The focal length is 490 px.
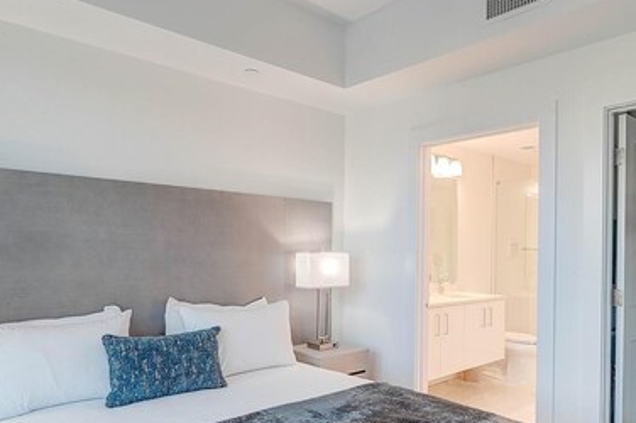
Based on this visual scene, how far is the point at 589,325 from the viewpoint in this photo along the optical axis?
8.66ft

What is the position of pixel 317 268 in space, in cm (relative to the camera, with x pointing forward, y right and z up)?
(352, 0, -42)

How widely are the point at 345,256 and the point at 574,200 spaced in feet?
5.21

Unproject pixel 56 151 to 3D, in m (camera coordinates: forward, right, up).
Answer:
(2.73, -1.41, 0.31)

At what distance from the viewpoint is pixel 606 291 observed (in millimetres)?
2616

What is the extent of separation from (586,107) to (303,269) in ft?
6.67

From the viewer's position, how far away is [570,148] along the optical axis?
2.82 m

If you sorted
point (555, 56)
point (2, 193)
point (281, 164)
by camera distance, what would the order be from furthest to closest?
point (281, 164)
point (555, 56)
point (2, 193)

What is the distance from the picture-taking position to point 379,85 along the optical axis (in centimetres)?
349

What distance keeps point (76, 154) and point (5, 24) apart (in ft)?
2.29

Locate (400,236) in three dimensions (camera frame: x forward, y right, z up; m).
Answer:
(3.72, 0.63, -0.20)

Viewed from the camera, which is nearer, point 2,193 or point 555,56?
point 2,193

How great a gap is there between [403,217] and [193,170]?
5.11 feet

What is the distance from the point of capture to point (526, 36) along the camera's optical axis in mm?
2684

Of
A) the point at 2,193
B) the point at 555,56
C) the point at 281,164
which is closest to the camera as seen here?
the point at 2,193

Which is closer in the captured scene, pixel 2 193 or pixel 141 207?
pixel 2 193

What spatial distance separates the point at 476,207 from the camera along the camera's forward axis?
17.2 ft

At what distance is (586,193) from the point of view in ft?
8.94

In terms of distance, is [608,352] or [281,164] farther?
[281,164]

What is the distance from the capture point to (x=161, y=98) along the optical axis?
10.4 ft

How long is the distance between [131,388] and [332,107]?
8.62 feet

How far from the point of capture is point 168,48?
292 cm

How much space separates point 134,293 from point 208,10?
1.66 m
